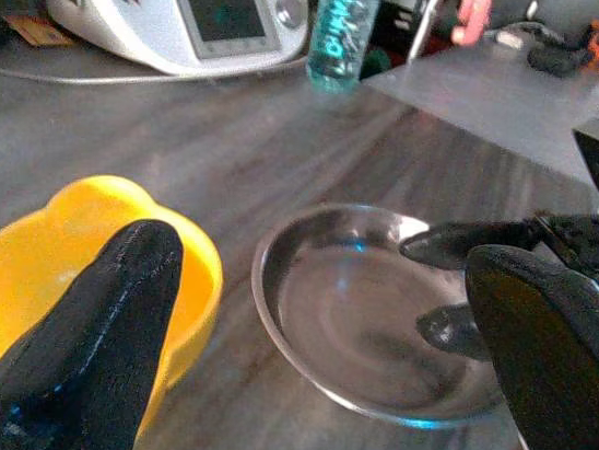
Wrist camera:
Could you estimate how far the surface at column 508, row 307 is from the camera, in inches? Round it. 3in
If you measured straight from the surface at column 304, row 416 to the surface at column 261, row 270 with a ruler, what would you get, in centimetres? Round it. 8cm
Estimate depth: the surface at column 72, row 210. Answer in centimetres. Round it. 21cm
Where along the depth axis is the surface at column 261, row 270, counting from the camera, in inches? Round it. 10in
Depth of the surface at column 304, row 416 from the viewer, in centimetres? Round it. 21cm
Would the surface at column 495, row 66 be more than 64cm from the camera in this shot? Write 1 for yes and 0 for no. 1
